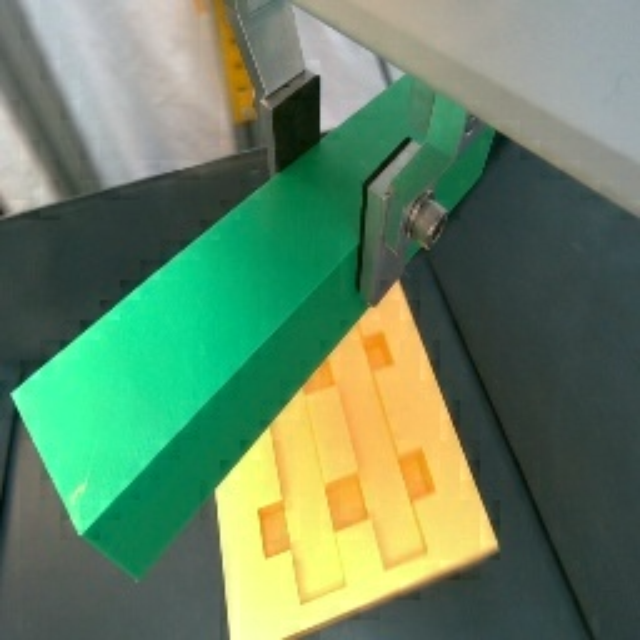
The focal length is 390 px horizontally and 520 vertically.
more distant: the surface at [238, 338] or the board at [423, 538] = The board at [423, 538].
estimated 3D distance, the board at [423, 538] to the surface at [333, 401] = 12 cm.
viewer distance to the surface at [191, 453] = 11 cm.
the surface at [586, 268]/the surface at [63, 393] closer to camera = The surface at [63, 393].
